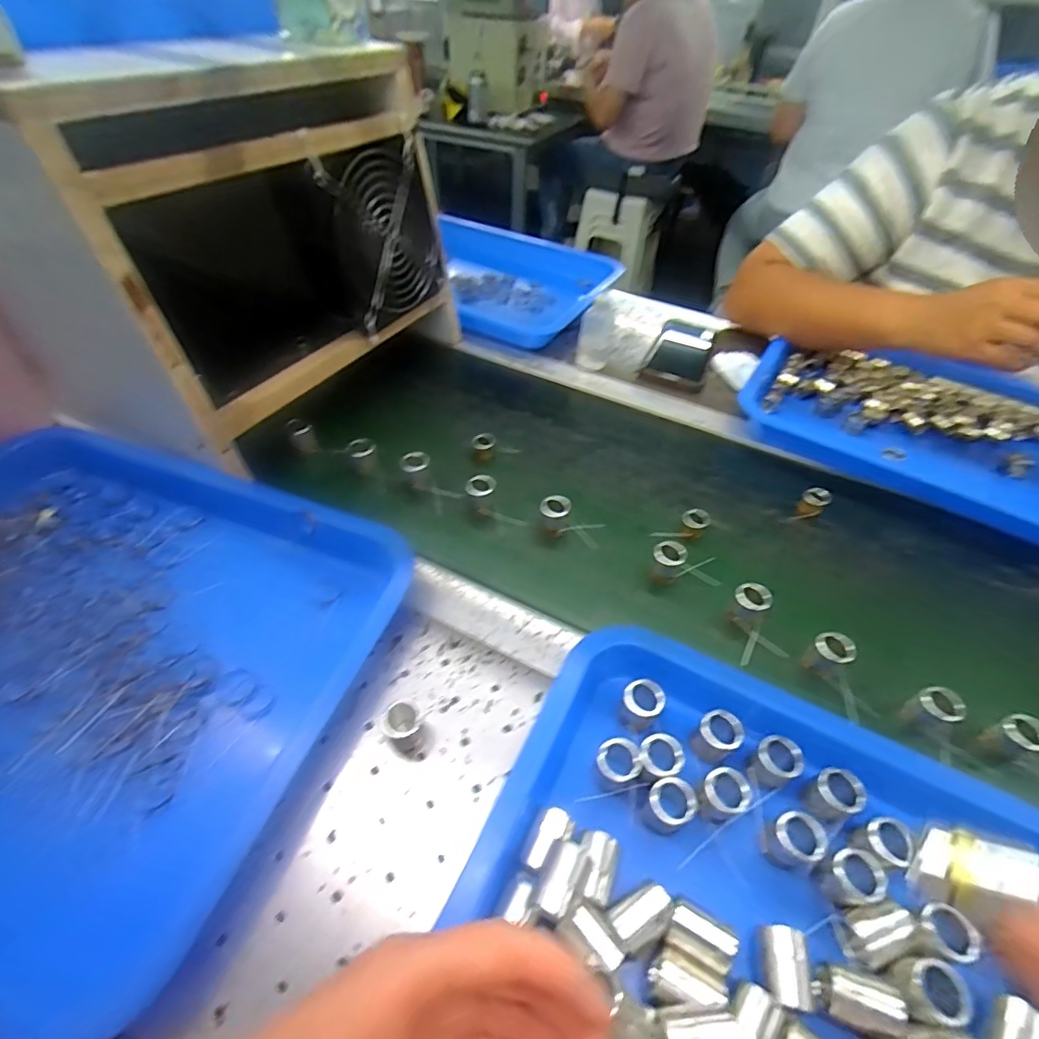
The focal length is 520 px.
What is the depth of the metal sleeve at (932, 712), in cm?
34.6
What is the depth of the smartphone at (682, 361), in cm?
66.6
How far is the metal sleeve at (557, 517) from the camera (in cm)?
44.4
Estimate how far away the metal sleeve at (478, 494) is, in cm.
45.3
